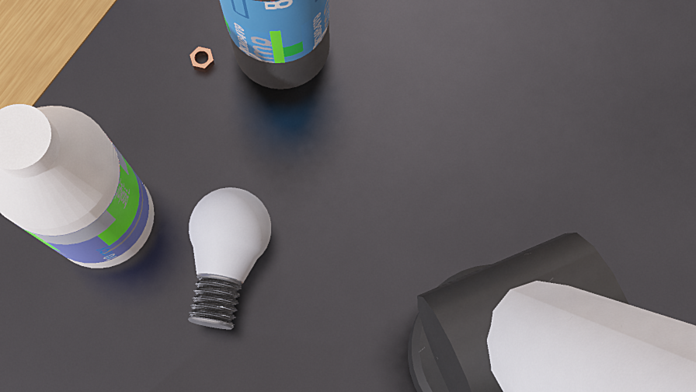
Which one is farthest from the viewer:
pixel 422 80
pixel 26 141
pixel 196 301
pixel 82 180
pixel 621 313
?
pixel 422 80

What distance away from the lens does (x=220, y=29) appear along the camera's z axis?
566mm

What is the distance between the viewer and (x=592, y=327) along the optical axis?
0.978 feet

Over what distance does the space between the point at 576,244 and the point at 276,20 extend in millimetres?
189

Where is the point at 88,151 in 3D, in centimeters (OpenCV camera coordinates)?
(-12.2, -2.1, 42.5)

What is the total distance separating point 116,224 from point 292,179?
0.115 metres

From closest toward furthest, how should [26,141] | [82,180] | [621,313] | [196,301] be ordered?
[621,313], [26,141], [82,180], [196,301]

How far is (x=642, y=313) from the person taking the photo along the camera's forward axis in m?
0.297

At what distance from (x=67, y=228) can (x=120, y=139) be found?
12.3 centimetres

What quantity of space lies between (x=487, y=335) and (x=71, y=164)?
20.2 cm

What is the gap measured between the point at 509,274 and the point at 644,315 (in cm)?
10.9

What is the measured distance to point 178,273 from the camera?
526 mm

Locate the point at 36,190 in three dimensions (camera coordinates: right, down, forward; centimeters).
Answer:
(-14.2, -0.3, 41.1)

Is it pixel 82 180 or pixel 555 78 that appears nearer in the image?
pixel 82 180

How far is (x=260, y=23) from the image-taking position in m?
0.469

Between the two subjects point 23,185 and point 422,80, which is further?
point 422,80

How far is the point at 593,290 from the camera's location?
0.386m

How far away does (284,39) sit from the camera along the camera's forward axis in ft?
1.602

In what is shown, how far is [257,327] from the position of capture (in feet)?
1.700

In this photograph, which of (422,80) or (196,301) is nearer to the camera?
(196,301)

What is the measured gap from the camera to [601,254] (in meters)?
0.531

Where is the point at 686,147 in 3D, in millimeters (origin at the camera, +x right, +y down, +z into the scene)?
(205, -29, 549)

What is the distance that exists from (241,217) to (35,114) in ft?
0.430
